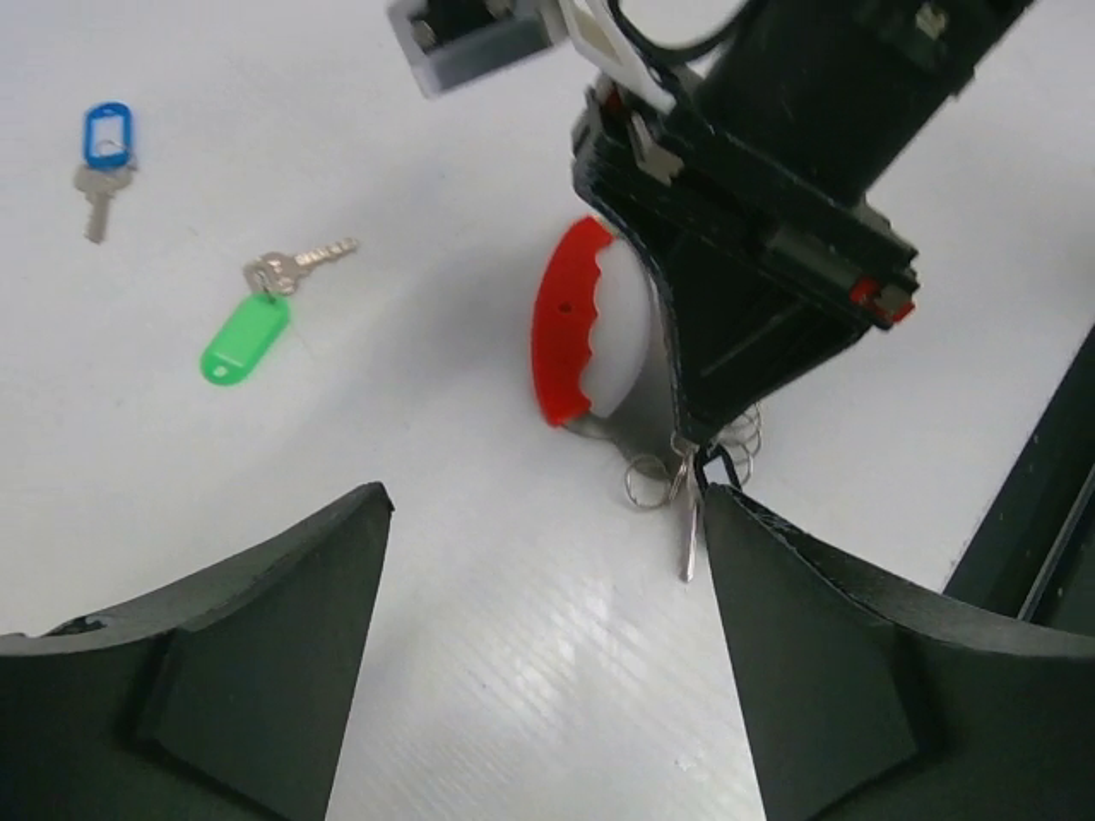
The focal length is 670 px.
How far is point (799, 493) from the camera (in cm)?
28.3
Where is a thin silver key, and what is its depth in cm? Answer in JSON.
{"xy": [96, 183], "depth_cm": 32.5}
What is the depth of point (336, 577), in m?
0.115
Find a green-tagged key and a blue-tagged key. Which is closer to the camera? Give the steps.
Green-tagged key: at (257, 324), depth ≈ 29.3 cm
Blue-tagged key: at (108, 124), depth ≈ 34.0 cm
Depths: 29.3 < 34.0
Closer: green-tagged key
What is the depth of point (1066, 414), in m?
0.315
